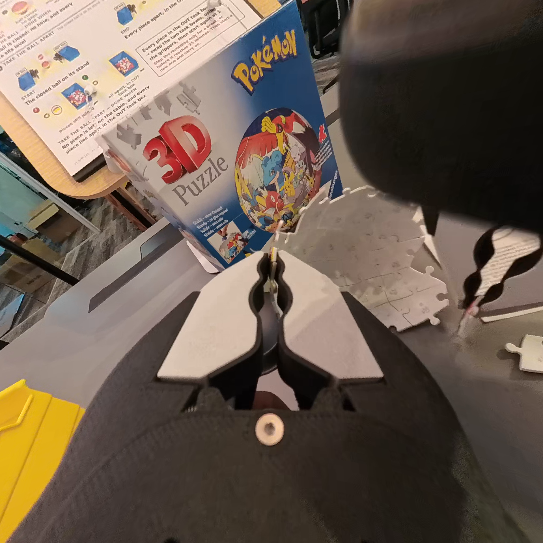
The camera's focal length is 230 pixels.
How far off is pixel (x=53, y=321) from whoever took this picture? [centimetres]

Looks like 48cm.

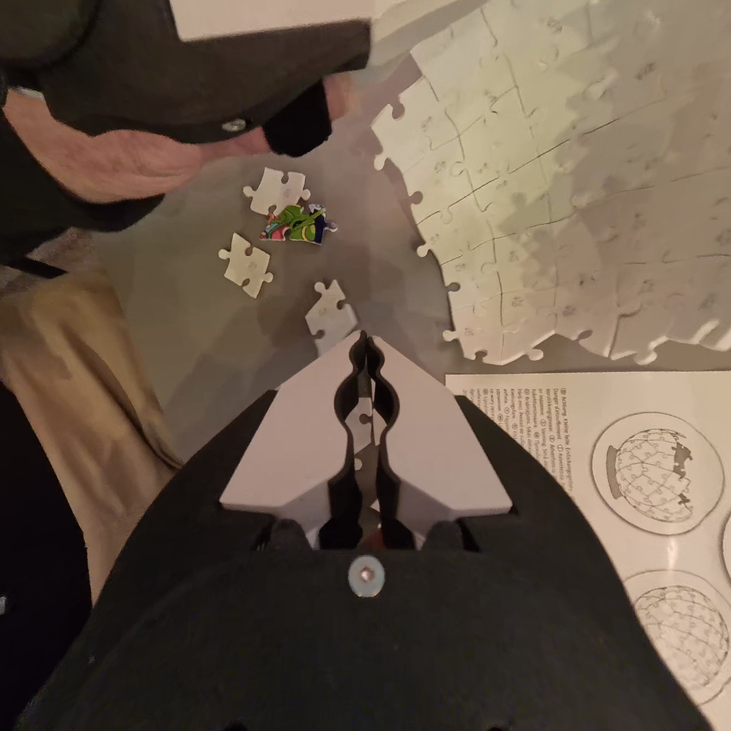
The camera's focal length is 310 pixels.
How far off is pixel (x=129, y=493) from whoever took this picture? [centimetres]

Looks like 20cm.

